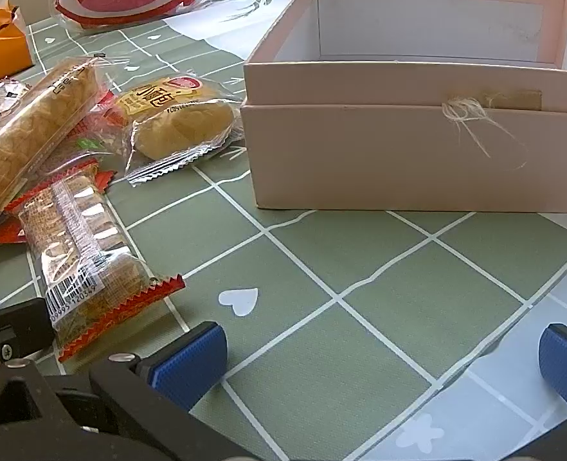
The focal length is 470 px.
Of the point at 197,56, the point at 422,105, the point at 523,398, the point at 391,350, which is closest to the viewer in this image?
the point at 523,398

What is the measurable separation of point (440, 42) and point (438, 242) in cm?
21.2

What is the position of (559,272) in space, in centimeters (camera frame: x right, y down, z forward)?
(10.7, 1.7, 16.6)

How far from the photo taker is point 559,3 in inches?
11.48

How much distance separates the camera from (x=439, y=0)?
1.026ft

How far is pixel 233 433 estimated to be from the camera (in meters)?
0.14

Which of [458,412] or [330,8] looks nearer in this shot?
[458,412]

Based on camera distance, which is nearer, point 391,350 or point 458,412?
point 458,412

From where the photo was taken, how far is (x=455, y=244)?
18.6cm

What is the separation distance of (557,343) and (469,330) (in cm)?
4.4

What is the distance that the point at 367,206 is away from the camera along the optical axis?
20.9cm

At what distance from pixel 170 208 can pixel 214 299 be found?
67 mm

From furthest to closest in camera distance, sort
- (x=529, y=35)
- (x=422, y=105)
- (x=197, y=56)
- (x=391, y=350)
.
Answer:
(x=197, y=56) → (x=529, y=35) → (x=422, y=105) → (x=391, y=350)

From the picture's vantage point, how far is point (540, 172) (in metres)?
0.18

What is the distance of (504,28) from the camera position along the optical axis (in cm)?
31.4

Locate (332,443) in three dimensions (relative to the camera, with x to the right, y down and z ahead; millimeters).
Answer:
(12, 63, 131)

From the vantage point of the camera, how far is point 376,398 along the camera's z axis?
0.14 metres

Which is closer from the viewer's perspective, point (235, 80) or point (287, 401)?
point (287, 401)

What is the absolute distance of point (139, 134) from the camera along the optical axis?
0.800 feet

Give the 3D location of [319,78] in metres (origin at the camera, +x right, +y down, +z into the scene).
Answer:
(0.013, -0.058, 0.177)

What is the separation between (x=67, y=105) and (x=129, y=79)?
13.3 centimetres

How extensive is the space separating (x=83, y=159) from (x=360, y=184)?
0.16 meters
